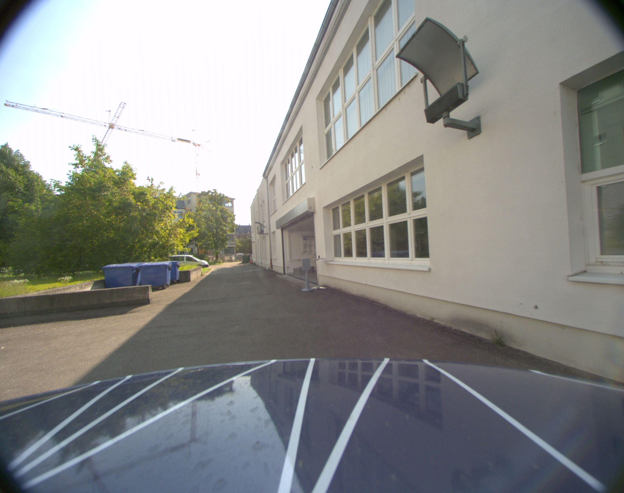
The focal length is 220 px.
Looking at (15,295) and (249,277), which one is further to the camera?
(249,277)

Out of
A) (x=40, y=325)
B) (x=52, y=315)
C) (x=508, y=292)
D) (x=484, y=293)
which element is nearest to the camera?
(x=508, y=292)

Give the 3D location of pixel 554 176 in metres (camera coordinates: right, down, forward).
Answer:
(2.62, -0.79, 2.38)

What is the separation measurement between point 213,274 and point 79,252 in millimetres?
9163

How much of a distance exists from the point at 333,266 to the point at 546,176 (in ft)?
20.3

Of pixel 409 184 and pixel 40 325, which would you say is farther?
pixel 40 325

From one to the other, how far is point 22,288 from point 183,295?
438 cm

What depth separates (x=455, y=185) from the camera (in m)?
3.42

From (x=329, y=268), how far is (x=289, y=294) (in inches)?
70.6

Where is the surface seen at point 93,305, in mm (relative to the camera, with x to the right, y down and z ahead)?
(-6263, 1609, 6244)

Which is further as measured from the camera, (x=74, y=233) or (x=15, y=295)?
(x=74, y=233)

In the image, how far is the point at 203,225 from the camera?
4511cm

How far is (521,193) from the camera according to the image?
2.65m

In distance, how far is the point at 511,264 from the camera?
110 inches

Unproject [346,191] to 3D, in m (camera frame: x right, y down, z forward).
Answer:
(0.99, -1.71, 6.57)

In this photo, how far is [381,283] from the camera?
17.4ft

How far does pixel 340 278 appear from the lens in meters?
7.29

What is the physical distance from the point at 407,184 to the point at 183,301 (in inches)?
329

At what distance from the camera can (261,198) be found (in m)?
22.8

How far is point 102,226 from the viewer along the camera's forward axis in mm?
12951

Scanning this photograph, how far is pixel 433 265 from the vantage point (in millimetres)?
3857

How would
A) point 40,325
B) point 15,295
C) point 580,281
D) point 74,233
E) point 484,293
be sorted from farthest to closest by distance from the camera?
point 74,233, point 15,295, point 40,325, point 484,293, point 580,281

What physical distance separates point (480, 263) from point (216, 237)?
142 ft
